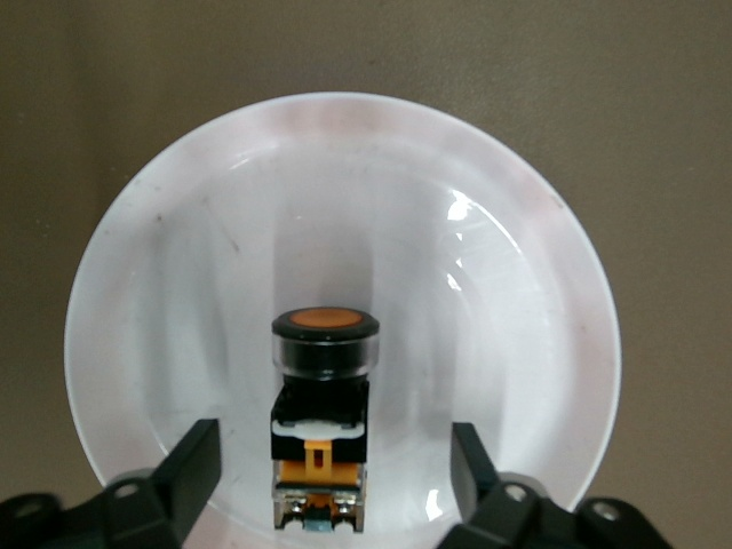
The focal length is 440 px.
Work out how far left or right the small white plate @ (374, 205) is from the claw.
0.013 m right
What vertical correction in the tool frame aligns the tool tip with the small white plate?
0.085 m up
Depth estimate for the small white plate, please.
approximately 0.152 m
